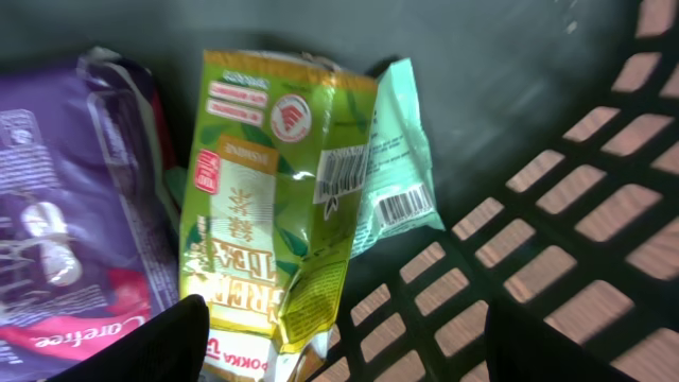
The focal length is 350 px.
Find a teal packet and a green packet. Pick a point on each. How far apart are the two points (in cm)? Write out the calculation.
Teal packet: at (397, 202), depth ≈ 16.8 cm
Green packet: at (277, 176), depth ≈ 11.9 cm
Difference across the image ≈ 5.0 cm
Depth difference = 16.8 - 11.9 = 4.9 cm
Distance = √(difference across the image² + depth difference²) = √(5.0² + 4.9²) = 7.0 cm
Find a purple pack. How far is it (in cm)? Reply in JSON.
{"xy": [88, 210], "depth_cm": 12.5}
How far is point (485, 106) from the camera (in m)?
0.18
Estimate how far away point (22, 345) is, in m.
0.14
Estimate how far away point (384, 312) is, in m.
0.18
